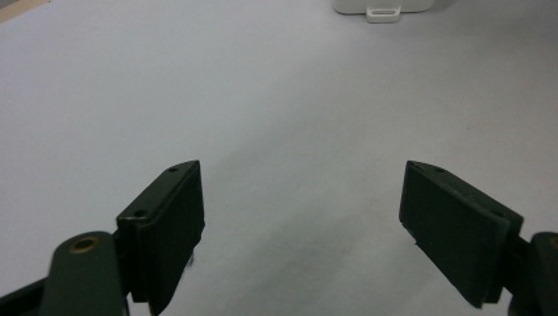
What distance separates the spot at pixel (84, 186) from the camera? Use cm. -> 17 cm.
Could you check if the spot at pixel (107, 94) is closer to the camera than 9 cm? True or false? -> False.
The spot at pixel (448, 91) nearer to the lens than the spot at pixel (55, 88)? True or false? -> True.
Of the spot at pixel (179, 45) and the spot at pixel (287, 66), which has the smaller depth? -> The spot at pixel (287, 66).
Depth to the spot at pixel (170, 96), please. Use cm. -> 20 cm.
